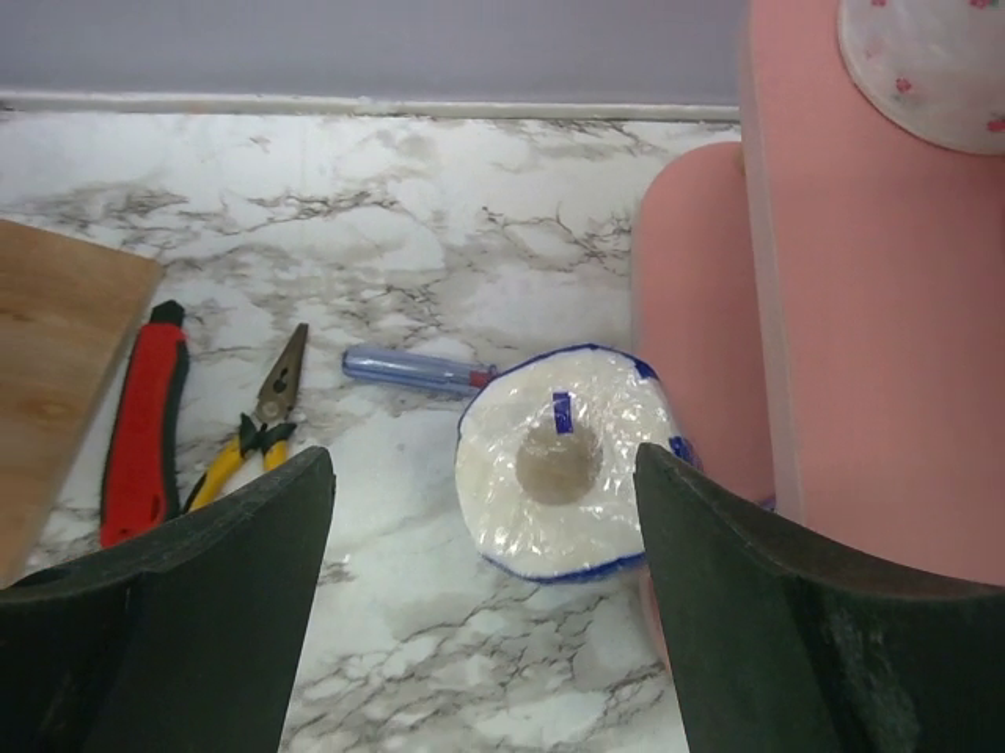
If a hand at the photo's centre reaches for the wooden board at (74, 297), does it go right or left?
left

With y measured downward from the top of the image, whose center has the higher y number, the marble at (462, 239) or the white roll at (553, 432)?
the white roll

